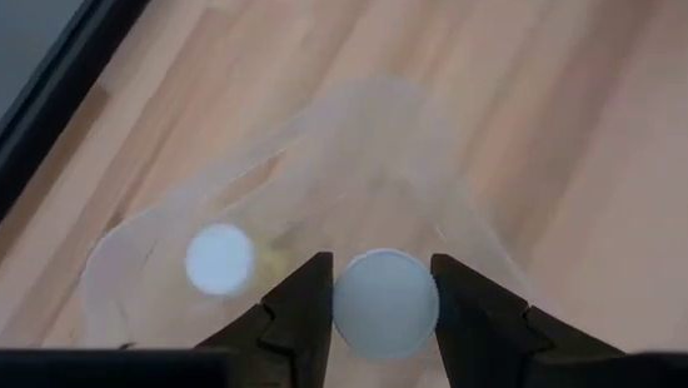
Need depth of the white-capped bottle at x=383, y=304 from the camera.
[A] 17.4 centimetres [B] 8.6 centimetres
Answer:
B
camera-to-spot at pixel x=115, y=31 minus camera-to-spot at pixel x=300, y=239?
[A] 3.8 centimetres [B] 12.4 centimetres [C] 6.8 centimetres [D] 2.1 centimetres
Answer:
A
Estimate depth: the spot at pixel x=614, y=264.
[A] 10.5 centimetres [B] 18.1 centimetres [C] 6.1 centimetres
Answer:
B
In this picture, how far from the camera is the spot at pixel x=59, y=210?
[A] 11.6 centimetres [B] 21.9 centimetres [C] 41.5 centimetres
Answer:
B
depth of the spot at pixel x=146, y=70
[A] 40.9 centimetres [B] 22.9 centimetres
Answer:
B
